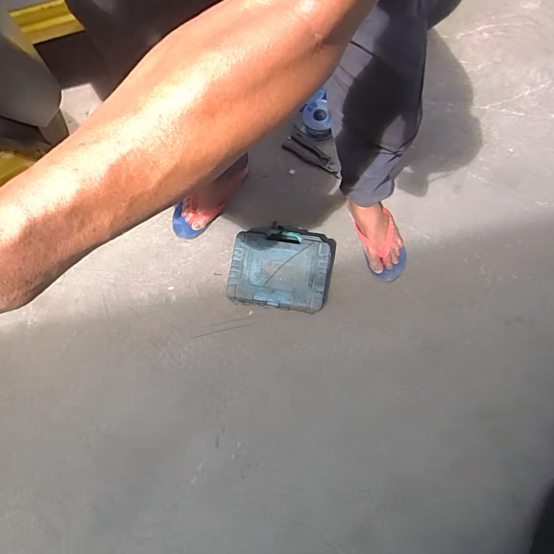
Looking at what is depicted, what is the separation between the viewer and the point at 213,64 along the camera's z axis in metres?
0.187

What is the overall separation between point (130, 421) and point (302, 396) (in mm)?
422

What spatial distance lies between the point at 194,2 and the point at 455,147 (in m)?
0.804

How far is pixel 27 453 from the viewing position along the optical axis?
35.74 inches

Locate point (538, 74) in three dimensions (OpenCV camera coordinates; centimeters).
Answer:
(76.3, -59.1, 105.6)

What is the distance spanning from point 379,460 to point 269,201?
27.99 inches

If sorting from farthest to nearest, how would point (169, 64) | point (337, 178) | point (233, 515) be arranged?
1. point (337, 178)
2. point (233, 515)
3. point (169, 64)

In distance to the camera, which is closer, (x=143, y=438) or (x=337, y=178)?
(x=143, y=438)

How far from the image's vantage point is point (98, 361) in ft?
3.143

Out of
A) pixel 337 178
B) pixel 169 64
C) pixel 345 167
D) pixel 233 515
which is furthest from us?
pixel 337 178

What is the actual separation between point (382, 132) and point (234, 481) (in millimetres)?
791

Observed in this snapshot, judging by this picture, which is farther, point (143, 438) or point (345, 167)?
point (143, 438)

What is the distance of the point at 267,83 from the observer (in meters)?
0.201

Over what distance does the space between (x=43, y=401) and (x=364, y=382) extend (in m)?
0.796

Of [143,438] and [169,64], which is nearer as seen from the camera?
[169,64]

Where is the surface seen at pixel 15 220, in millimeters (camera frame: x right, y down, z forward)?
(-121, -26, 173)

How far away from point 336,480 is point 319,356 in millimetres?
283

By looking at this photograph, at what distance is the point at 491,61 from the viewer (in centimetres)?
107.9

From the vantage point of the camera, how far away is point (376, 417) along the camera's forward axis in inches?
35.13

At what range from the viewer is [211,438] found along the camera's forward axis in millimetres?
881

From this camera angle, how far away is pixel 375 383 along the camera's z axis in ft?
2.955

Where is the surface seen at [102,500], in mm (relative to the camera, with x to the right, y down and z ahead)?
(-403, 516, 872)

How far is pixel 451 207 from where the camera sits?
1000 millimetres
